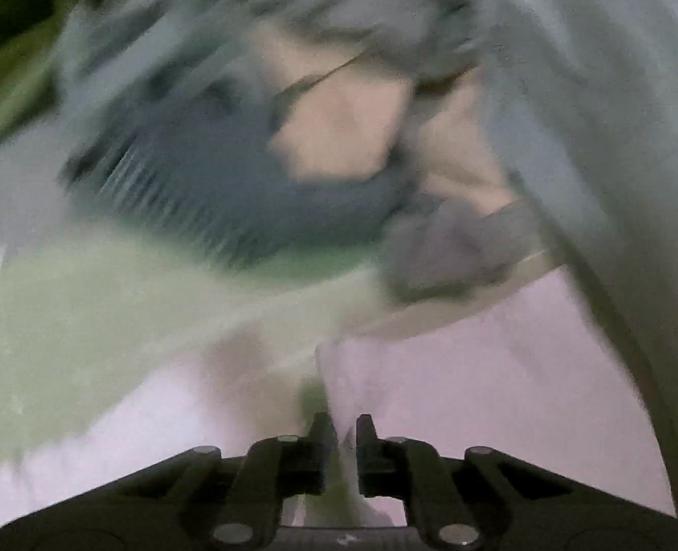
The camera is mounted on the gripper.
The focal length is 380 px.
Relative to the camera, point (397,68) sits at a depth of 26 cm.
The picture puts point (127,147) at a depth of 21 cm.
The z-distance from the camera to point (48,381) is 17 cm.
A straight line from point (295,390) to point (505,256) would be 23 cm long.
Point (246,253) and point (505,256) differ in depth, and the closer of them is point (246,253).
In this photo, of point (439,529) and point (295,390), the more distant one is point (295,390).
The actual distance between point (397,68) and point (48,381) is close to 32 cm.
